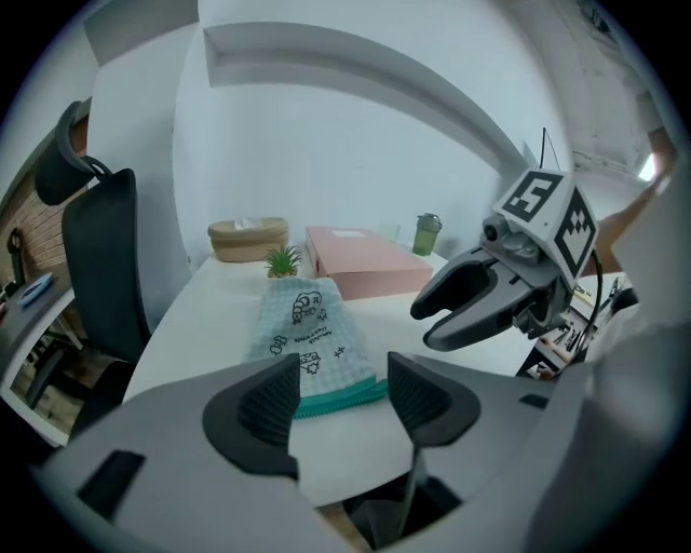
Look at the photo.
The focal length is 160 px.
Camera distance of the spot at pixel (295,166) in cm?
51.2 cm
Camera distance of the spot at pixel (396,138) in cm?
55.1 cm
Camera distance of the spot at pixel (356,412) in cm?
13.4 cm
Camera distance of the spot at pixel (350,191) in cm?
61.6 cm
